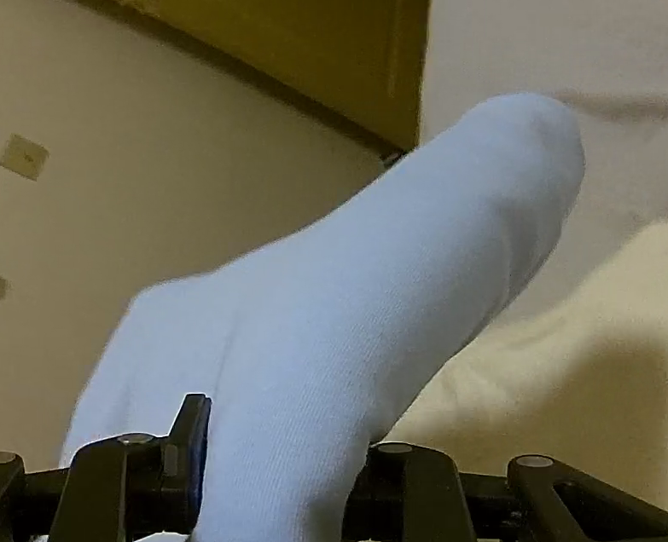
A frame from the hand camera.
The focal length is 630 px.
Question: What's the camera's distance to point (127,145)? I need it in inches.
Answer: about 54.7in

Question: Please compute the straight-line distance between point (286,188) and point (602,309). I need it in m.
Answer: about 1.306m

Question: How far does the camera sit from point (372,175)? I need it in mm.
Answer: about 1814mm

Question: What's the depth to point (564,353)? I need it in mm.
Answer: about 371mm

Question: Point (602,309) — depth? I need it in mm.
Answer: about 371mm

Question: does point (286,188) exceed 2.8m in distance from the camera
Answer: nope

